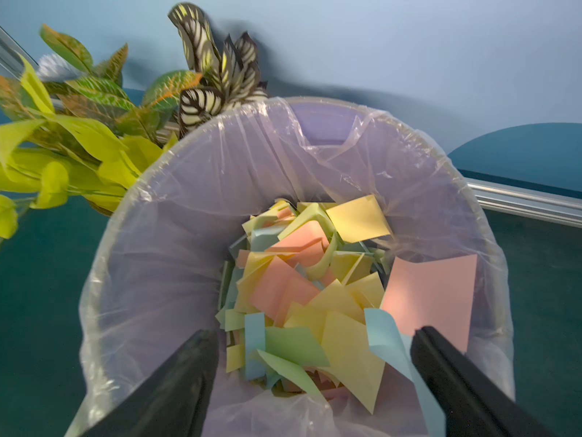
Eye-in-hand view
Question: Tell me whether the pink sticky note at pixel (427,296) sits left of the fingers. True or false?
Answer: false

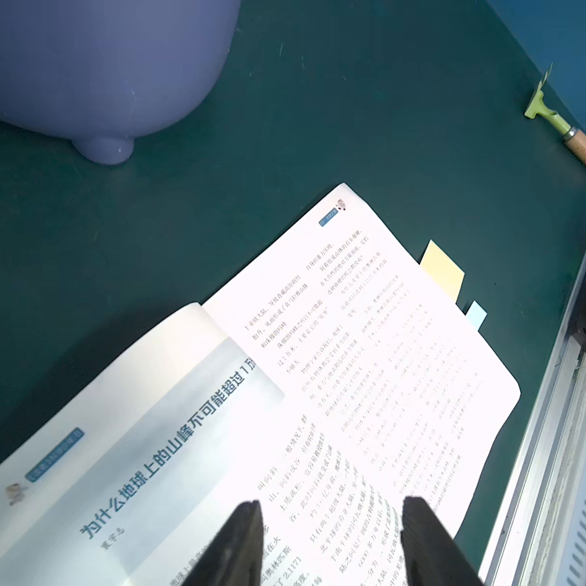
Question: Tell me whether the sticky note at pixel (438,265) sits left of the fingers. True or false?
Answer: false

